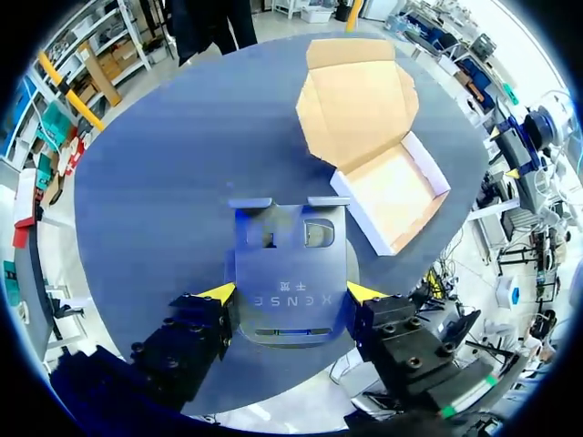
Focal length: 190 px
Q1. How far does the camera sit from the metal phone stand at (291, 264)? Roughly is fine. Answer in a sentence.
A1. The camera is separated from the metal phone stand at (291, 264) by 10 centimetres.

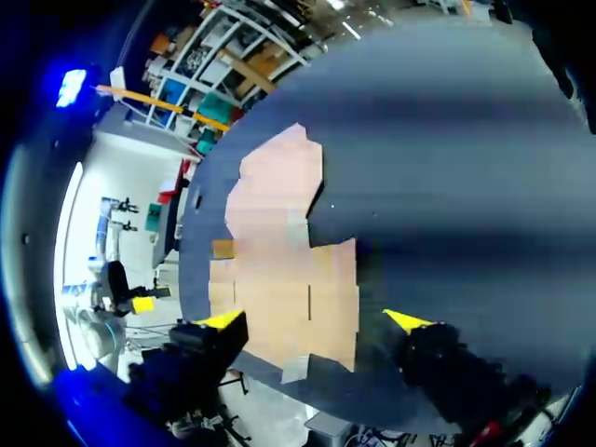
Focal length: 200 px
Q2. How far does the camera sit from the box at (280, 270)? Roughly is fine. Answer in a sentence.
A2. The camera is separated from the box at (280, 270) by 28 centimetres.

